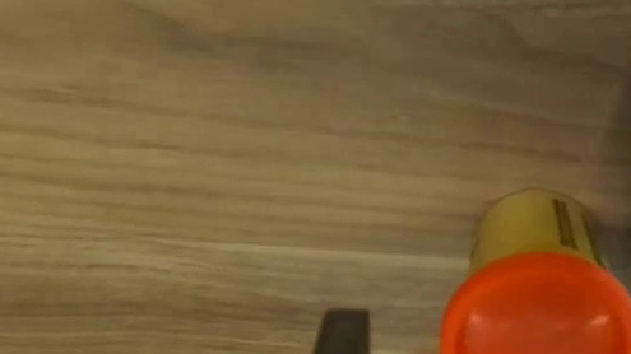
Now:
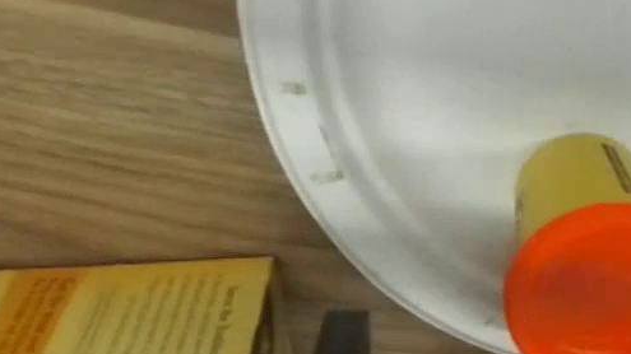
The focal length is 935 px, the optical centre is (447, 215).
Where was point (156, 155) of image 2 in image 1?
out of view
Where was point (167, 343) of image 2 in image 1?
out of view
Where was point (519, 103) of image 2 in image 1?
out of view
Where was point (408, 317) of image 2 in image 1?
out of view
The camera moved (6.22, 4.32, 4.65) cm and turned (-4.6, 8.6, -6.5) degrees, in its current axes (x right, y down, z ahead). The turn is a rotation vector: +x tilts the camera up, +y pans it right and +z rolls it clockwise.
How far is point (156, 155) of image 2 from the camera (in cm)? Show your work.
Match in image 1: out of view, so can't triangulate
Depth by eye ≈ 26.2 cm
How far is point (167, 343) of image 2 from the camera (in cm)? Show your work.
Match in image 1: out of view, so can't triangulate
Depth by eye ≈ 24.7 cm
